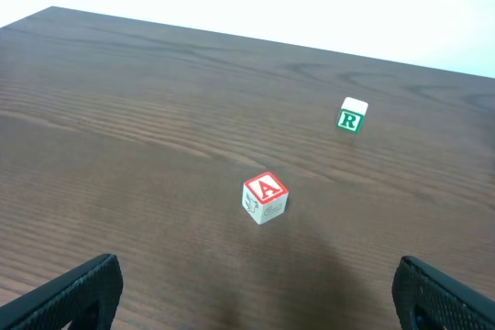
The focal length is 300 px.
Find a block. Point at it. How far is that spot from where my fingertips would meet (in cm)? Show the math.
Where the fingertips would meet: at (252, 270), depth ≈ 9.5 cm
Block: at (266, 192), depth ≈ 26.2 cm
Forward = object depth - fingertip depth = 26.2 - 9.5 = 16.7 cm
Right of the fingertips ≈ 1.0 cm
Down from the fingertips ≈ -1.0 cm
Distance = sqrt(forward^2 + right^2 + down^2) = sqrt(16.7^2 + 1.0^2 + (-1.0)^2) = 16.8 cm
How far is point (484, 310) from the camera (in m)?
0.062
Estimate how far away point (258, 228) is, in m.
0.269
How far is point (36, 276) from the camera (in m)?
0.221
